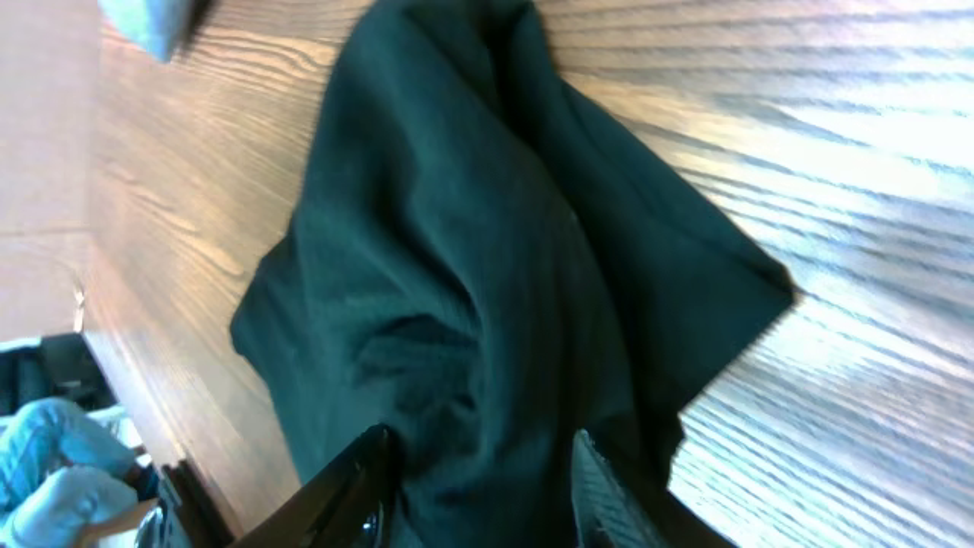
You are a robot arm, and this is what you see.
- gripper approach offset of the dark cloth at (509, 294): 4.9cm
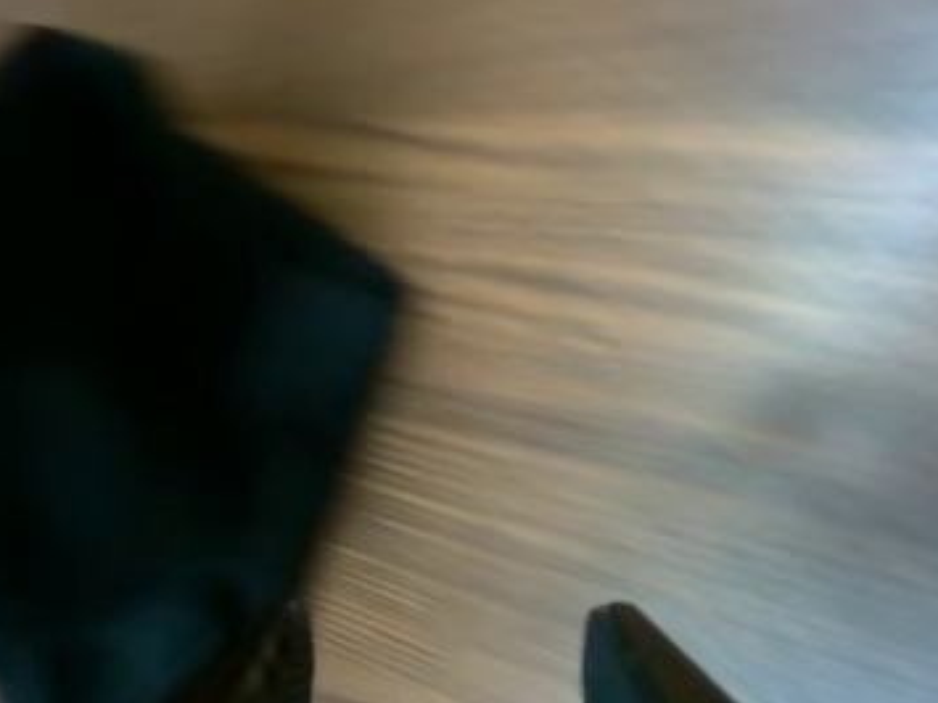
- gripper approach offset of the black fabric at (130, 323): 18.0cm
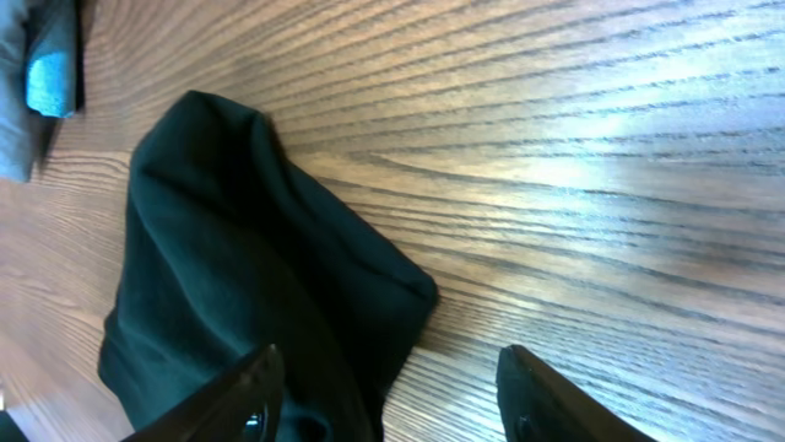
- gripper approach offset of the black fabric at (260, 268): 7.5cm
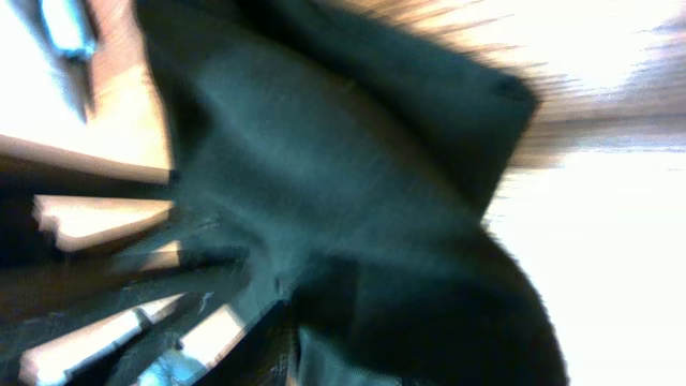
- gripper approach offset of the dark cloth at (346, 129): 8.5cm
